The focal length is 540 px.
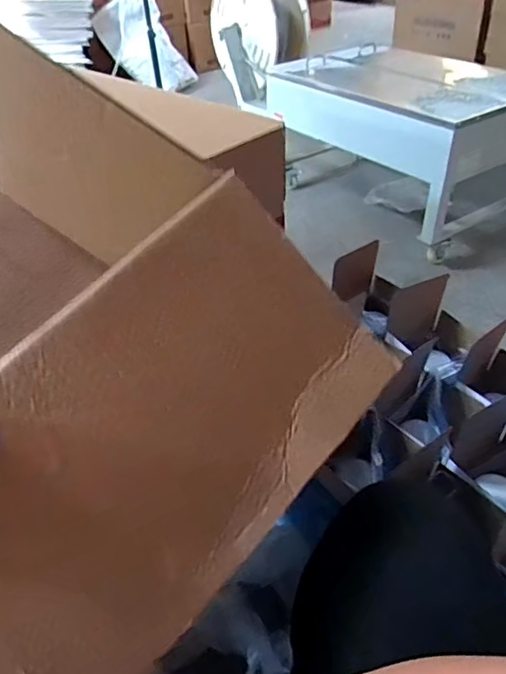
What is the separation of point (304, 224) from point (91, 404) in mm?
1429

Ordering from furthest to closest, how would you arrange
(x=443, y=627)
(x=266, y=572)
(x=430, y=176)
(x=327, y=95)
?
(x=327, y=95) > (x=430, y=176) > (x=266, y=572) > (x=443, y=627)

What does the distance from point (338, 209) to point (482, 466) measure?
49.90 inches

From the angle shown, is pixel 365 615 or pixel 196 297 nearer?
pixel 196 297

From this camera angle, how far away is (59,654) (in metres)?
0.36

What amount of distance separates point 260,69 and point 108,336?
1864 millimetres

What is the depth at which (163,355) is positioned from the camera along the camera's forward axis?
0.40m

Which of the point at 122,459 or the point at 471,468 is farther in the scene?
the point at 471,468

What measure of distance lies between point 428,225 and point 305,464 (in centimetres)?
121.0

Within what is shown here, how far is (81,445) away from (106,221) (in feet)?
1.42

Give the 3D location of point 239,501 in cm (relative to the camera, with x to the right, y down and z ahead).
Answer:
(-1.1, 12.7, 41.2)

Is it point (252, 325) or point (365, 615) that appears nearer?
point (252, 325)

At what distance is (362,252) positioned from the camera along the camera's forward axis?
3.389 ft

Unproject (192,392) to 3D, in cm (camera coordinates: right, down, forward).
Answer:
(-4.7, 4.2, 41.1)

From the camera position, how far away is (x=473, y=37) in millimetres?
2402

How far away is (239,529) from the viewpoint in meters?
0.41

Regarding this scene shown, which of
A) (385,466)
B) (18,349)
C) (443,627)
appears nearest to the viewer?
(18,349)

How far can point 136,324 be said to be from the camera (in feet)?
1.30

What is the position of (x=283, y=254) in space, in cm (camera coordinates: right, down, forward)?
(2.6, -6.9, 45.0)

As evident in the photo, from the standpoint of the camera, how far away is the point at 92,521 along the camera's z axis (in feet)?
1.25

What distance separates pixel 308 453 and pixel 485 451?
509mm

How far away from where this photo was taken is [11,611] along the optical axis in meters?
0.35

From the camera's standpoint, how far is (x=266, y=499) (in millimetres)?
420
